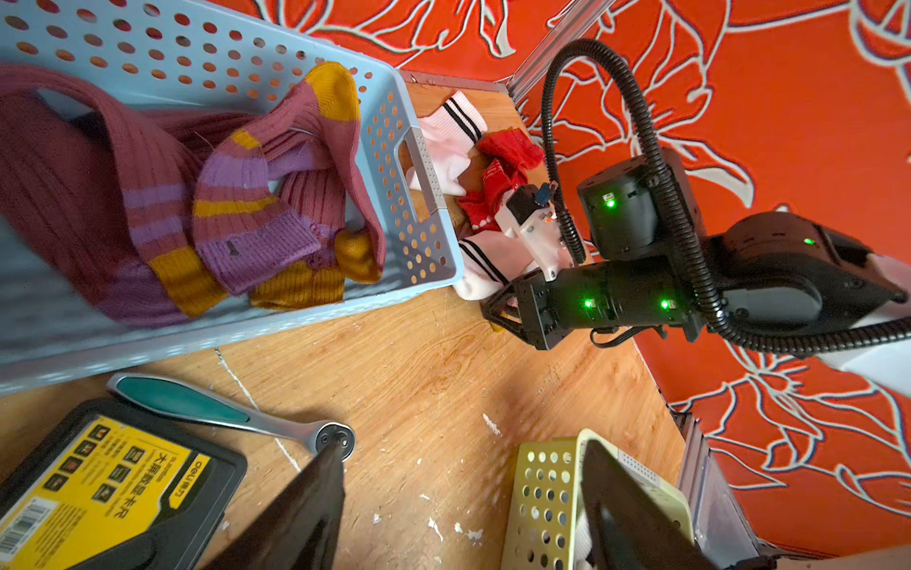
The ratchet wrench at pixel [222, 410] must be brought in line with the gripper. Does it move left or right in the image?
A) right
B) left
=> A
Which side of the frame should the red sock at pixel [508, 158] be slid toward to align with the gripper?
A) right
B) left
=> B
Relative to where the ratchet wrench at pixel [222, 410] is, is the red sock at pixel [508, 158] farther from the lens or closer to it?
A) farther
B) closer
=> A
